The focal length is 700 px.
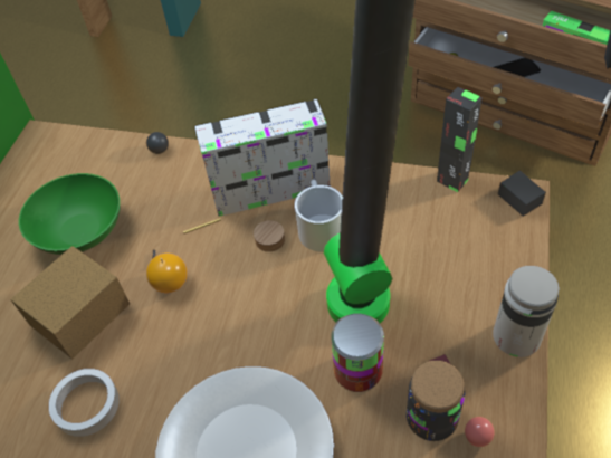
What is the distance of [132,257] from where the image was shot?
4.014ft

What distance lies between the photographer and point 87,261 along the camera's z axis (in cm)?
112.3

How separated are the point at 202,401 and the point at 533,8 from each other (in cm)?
149.4

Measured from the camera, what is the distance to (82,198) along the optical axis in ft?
4.244

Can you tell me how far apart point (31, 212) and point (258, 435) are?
1.901ft

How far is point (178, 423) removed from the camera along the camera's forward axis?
1.013 m

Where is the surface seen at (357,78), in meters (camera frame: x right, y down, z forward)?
(0.057, -0.163, 0.753)

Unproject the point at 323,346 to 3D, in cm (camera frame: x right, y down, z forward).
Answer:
(2.8, 18.3, 109.0)

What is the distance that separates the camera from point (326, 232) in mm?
1162

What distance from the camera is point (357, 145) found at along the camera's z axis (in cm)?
82.3

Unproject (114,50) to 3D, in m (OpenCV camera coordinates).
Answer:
(-0.722, -0.675, 2.670)

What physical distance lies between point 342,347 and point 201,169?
0.532 metres

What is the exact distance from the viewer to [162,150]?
135.3 cm

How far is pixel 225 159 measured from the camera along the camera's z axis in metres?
1.160

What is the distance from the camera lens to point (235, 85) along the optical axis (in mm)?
2501

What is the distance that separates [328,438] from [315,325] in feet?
0.638

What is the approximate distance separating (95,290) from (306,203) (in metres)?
0.373
